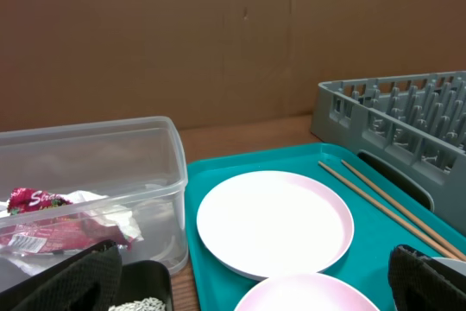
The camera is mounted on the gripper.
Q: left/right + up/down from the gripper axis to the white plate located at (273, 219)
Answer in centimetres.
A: right 2.2 centimetres / down 15.8 centimetres
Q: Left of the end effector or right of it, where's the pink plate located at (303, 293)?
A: right
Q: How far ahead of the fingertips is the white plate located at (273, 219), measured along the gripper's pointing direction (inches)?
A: 8.5 inches
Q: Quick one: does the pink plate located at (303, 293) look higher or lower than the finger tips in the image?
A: lower
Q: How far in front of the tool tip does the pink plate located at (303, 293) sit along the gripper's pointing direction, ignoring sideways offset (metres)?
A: 0.089 metres
